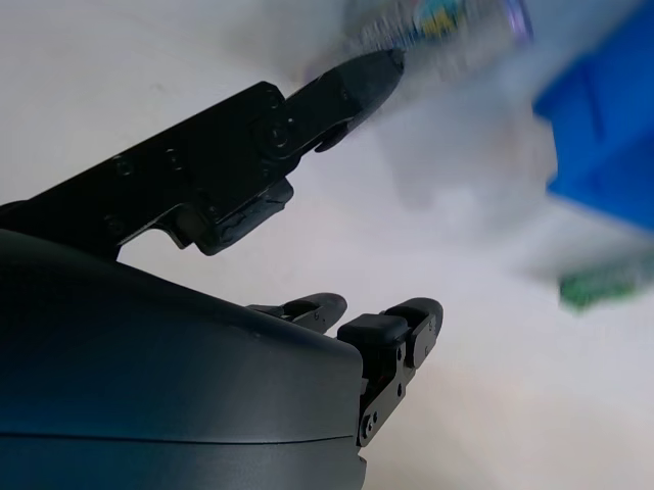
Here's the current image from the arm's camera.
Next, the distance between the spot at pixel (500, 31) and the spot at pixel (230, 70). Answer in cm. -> 16 cm
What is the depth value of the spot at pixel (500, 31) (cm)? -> 22 cm
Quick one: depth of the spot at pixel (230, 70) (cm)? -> 26 cm
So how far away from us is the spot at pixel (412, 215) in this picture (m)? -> 0.36 m
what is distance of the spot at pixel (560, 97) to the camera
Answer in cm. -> 23 cm
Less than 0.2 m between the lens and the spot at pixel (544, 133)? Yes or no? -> No
